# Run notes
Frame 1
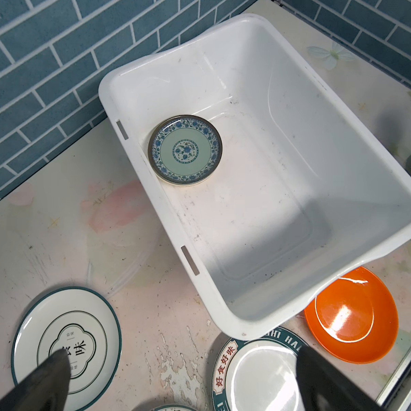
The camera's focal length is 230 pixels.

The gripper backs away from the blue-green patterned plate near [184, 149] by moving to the left.
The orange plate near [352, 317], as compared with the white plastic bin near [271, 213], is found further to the right in the image.
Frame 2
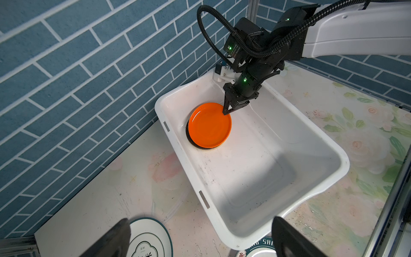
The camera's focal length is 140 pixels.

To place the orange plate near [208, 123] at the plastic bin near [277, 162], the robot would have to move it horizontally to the right in the image.
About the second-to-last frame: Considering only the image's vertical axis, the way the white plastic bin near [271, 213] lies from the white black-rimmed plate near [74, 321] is up.
